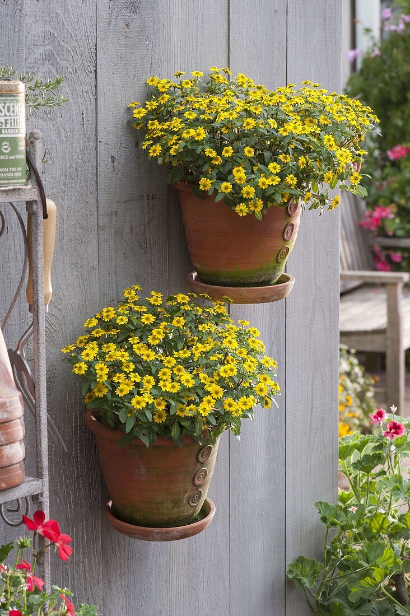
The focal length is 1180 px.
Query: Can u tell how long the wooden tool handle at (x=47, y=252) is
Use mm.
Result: 127 mm.
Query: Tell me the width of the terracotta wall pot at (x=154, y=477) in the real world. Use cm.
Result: 14.6 cm.
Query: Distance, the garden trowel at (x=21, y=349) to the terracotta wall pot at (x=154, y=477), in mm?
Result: 250 mm.
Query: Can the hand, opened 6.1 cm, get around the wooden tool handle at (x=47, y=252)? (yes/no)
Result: Yes.
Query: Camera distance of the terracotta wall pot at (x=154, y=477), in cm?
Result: 151.8 cm.
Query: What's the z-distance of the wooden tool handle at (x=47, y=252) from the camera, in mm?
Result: 1397 mm.
